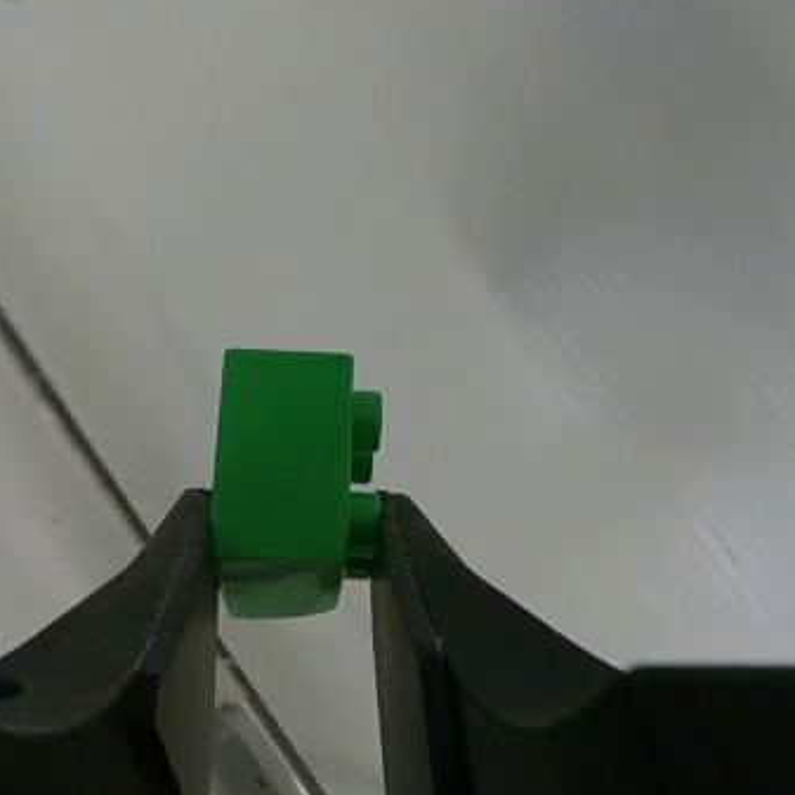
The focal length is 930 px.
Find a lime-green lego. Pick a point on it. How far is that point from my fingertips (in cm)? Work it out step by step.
Where the fingertips would meet: at (296, 514), depth: about 14.9 cm
Lime-green lego: at (300, 437), depth: about 13.3 cm
Forward = object depth - fingertip depth = 13.3 - 14.9 = -1.6 cm
Right of the fingertips: about 0.1 cm
Down from the fingertips: about -1.3 cm
Total distance = sqrt(forward^2 + right^2 + down^2) = sqrt((-1.6)^2 + 0.1^2 + (-1.3)^2) = 2.1 cm
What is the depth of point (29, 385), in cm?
44.6
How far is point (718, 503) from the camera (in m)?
0.289
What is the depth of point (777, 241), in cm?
25.5
